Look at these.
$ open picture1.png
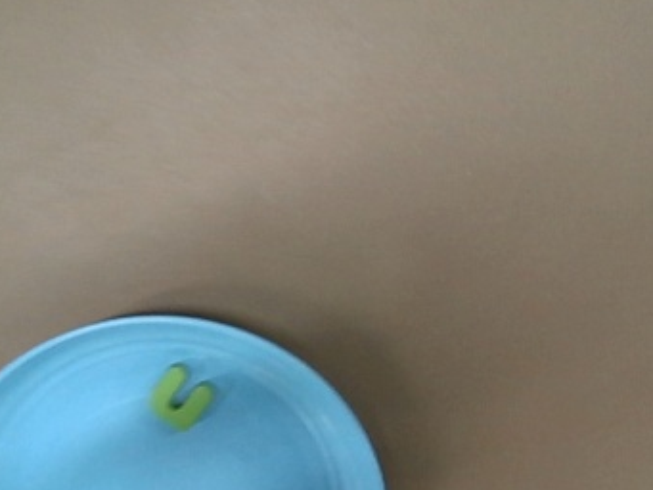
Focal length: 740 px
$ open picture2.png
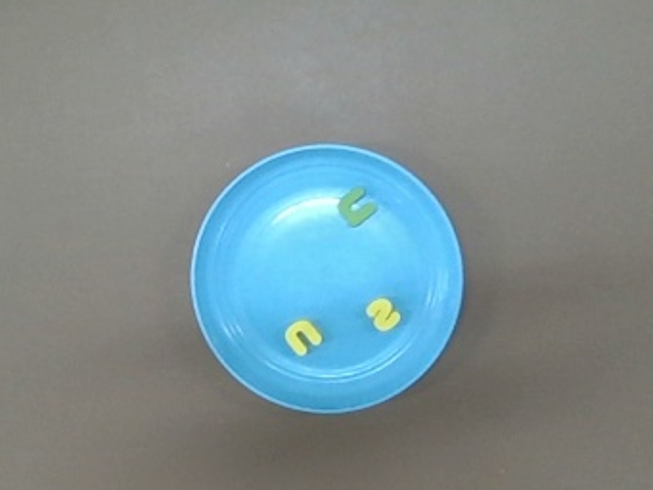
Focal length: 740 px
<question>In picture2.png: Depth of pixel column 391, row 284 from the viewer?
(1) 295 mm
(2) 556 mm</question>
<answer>2</answer>
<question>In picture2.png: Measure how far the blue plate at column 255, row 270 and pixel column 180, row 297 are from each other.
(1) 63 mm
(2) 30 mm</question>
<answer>1</answer>
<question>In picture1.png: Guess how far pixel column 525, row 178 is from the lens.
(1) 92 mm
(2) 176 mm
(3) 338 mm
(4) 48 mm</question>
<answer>3</answer>
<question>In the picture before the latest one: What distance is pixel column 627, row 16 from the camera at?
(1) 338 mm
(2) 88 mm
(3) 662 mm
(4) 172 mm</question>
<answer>1</answer>
